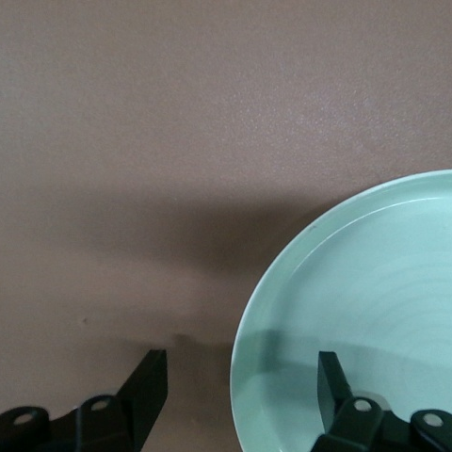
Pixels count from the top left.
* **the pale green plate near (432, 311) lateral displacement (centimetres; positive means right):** +8.5
